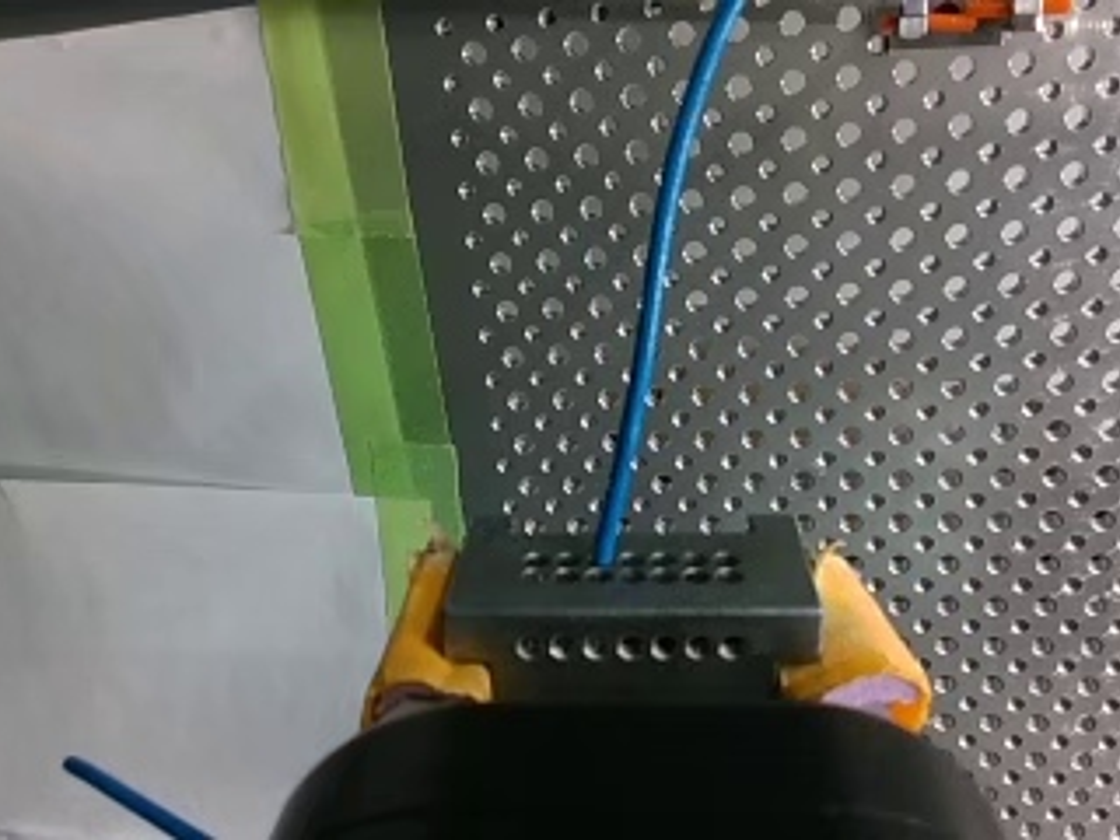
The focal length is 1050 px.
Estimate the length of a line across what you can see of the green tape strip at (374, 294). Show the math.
Real size ≈ 4.7 cm
Opposite edges: (318, 304), (421, 286)
Apparent size = √((421 − 318)² + (304 − 286)²) = 105 px
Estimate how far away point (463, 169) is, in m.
0.42
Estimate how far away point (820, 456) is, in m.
0.45
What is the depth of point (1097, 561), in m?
0.45
